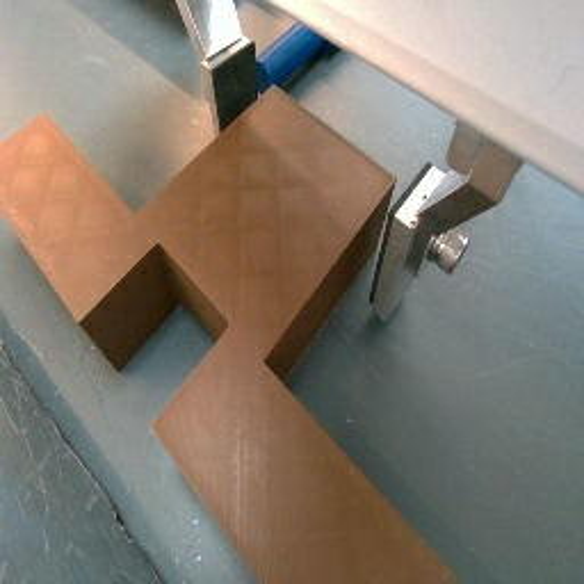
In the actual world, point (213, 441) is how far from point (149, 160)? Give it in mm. 118 mm.
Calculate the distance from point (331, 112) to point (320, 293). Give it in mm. 101 mm.
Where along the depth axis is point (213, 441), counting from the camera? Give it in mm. 97 mm.
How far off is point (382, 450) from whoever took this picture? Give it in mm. 120 mm.
